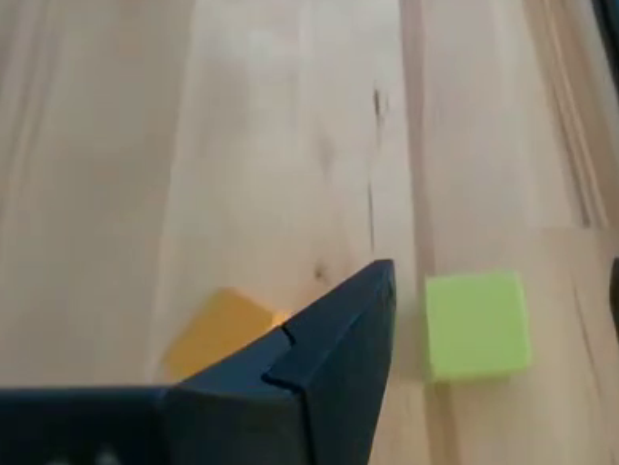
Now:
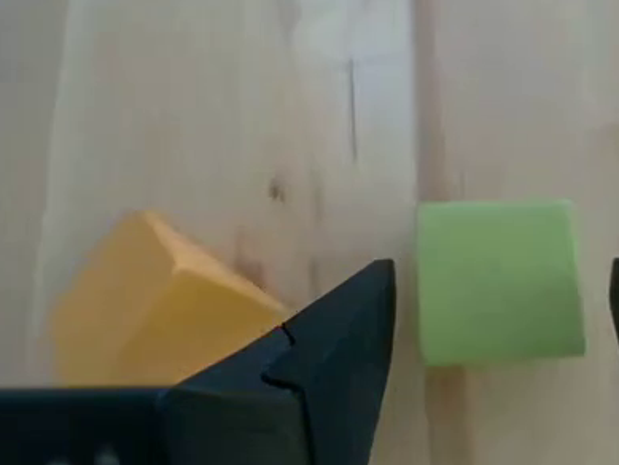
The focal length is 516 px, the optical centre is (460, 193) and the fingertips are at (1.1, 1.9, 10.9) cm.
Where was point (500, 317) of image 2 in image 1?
[479, 345]
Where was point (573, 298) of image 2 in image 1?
[522, 333]
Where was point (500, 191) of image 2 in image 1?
[473, 269]
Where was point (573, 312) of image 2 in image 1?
[522, 342]
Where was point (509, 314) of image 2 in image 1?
[484, 343]
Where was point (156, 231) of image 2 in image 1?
[239, 301]
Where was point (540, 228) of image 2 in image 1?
[500, 289]
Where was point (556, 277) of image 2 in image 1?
[512, 321]
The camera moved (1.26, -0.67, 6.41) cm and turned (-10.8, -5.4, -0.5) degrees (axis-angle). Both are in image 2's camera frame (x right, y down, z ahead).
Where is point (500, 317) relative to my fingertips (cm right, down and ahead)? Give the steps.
In image 1: (479, 345)
Lens distortion: small
Without the rotation = (479, 345) rotated by (10.8, 5.4, 0.5) degrees = (526, 245)
Shift in y = 245 - 317 = -72 px
Pixels from centre = 245 - 193 = 52 px
Depth = (focal length * move down - pixels from centre * move ahead) / shift = (516 * (-0.67) - 52 * 6.41) / (-72) = (-345.72 - 333.32) / (-72) = -679.04 / (-72) = 9.4 cm
Right of the camera = (x - centre x) * depth / focal length = (500 - 460) * 9.4 / 516 = 0.7 cm
Down from the camera = (y - centre y) * depth / focal length = (317 - 193) * 9.4 / 516 = 2.3 cm
From the fingertips = (right, down, depth) - fingertips = (0.7, 2.3, 9.4) - (1.1, 1.9, 10.9) = (-0.4, 0.4, -1.5) cm
If I closed now, would that point be between the fingertips? yes
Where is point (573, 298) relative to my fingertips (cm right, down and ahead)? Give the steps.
In image 1: (522, 333)
Lens distortion: small
Without the rotation = (522, 333) rotated by (10.8, 5.4, 0.5) degrees = (569, 235)
Shift in y = 235 - 298 = -63 px
Pixels from centre = 235 - 193 = 42 px
Depth = (focal length * move down - pixels from centre * move ahead) / shift = (516 * (-0.67) - 42 * 6.41) / (-63) = (-345.72 - 269.22) / (-63) = -614.94 / (-63) = 9.8 cm
Right of the camera = (x - centre x) * depth / focal length = (573 - 460) * 9.8 / 516 = 2.1 cm
Down from the camera = (y - centre y) * depth / focal length = (298 - 193) * 9.8 / 516 = 2.0 cm
From the fingertips = (right, down, depth) - fingertips = (2.1, 2.0, 9.8) - (1.1, 1.9, 10.9) = (1.0, 0.1, -1.1) cm
If I closed now, would that point be between the fingertips? yes
